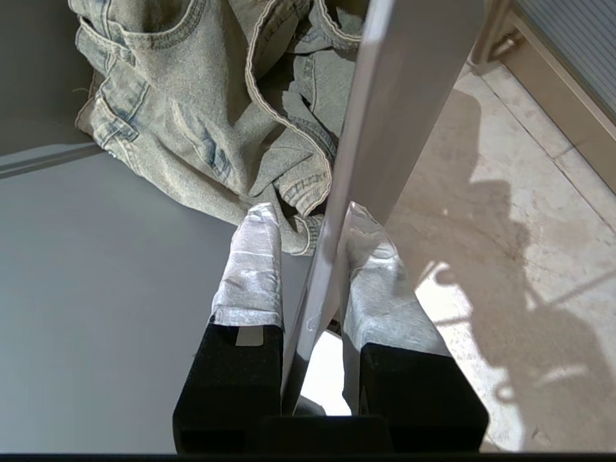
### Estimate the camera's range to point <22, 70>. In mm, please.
About 332 mm

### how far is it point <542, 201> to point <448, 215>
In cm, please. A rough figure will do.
About 13 cm

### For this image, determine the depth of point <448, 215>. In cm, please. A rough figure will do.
About 67 cm

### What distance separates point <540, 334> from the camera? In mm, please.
About 639 mm

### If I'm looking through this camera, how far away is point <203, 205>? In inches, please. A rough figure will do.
About 14 in

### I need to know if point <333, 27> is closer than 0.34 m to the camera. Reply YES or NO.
YES

